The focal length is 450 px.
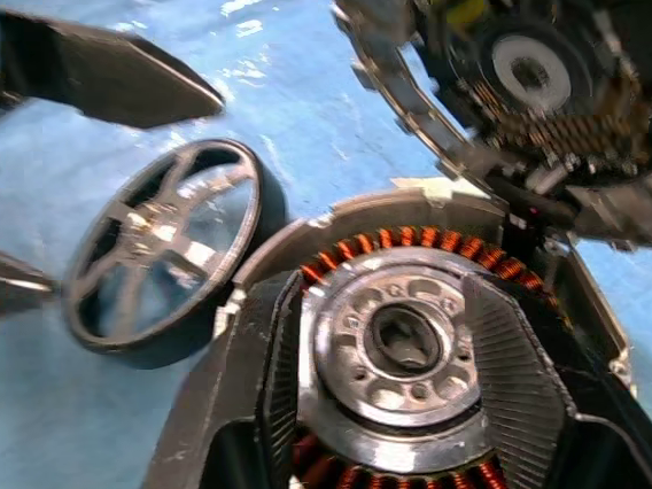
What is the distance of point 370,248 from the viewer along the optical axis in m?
0.130

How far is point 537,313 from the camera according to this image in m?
0.079

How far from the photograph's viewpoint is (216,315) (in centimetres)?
12.3

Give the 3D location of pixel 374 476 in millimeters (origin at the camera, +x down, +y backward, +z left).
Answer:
(47, -91, -10)

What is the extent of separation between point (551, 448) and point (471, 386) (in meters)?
0.035

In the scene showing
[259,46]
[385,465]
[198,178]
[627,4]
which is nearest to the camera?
[627,4]

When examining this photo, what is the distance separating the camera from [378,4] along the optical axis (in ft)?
0.297

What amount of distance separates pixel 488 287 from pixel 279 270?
59 millimetres

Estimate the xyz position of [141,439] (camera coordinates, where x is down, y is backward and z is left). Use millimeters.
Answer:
(57, -133, 54)

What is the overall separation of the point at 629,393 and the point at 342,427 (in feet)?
0.181

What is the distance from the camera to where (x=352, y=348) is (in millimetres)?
109

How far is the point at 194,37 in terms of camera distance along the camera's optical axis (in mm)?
322

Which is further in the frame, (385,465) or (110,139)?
(110,139)

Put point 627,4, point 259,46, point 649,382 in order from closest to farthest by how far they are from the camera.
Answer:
point 627,4
point 649,382
point 259,46

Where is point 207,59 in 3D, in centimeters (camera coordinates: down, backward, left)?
(-12.0, -29.3, 7.7)

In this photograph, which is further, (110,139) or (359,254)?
(110,139)

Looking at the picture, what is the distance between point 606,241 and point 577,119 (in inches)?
1.23

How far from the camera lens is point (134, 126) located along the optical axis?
146mm

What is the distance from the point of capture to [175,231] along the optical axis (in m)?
0.145

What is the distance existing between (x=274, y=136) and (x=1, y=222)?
0.447 feet

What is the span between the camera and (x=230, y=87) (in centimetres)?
26.1

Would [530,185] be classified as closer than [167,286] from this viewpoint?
Yes

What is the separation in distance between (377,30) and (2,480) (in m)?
0.161
